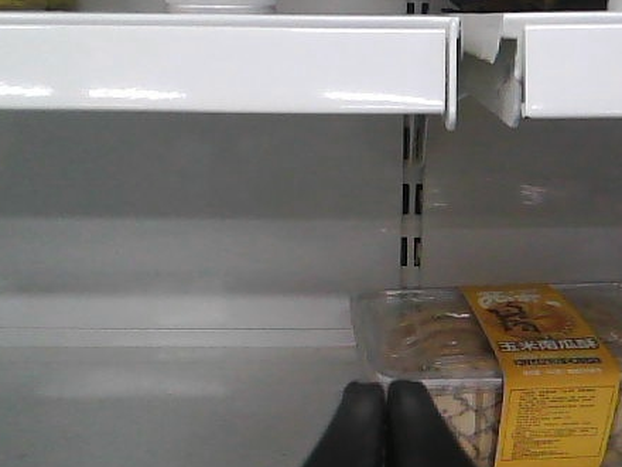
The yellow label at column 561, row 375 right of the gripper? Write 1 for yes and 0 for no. 1
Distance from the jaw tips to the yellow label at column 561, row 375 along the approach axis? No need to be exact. around 27 cm
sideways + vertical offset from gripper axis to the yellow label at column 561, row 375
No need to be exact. 11 cm to the right / 15 cm down
